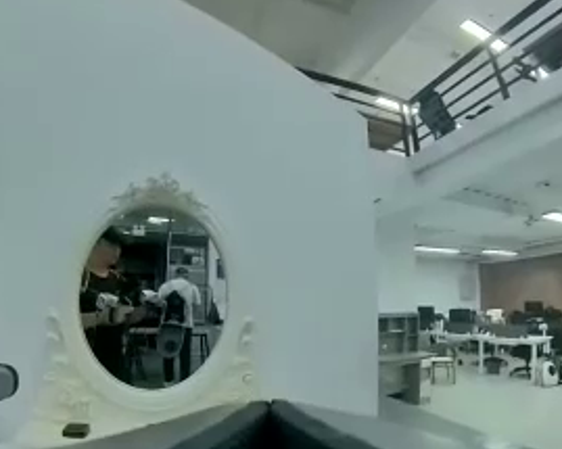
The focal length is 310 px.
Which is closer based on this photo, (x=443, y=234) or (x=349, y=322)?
(x=349, y=322)

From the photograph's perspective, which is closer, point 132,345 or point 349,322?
point 132,345

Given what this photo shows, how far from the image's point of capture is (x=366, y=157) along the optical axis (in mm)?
1336

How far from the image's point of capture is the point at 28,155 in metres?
0.812

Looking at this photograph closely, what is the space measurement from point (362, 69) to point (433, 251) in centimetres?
338.2

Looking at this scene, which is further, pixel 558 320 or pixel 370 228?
pixel 558 320

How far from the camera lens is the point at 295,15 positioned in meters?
4.750

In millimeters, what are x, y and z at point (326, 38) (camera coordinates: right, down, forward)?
(813, -3269, 5140)

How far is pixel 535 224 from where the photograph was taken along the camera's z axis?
4.233 meters

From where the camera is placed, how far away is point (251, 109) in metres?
1.156

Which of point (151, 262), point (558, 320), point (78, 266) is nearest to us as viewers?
point (78, 266)

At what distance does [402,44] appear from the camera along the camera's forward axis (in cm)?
472.8

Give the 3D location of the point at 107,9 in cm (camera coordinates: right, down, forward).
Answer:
(-67.1, -86.3, 102.7)

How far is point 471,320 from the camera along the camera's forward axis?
17.653 feet

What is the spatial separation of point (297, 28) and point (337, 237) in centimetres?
510.2

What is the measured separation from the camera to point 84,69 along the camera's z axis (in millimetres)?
941

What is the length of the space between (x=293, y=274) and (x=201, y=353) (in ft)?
1.328

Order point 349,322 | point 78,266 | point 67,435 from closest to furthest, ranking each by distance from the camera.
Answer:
point 67,435
point 78,266
point 349,322

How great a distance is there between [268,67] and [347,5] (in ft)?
14.716

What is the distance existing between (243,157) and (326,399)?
3.002 ft

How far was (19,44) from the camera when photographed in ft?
2.833

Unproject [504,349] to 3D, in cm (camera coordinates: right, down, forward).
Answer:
(408.0, 219.9, 478.1)

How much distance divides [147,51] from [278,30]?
4847mm
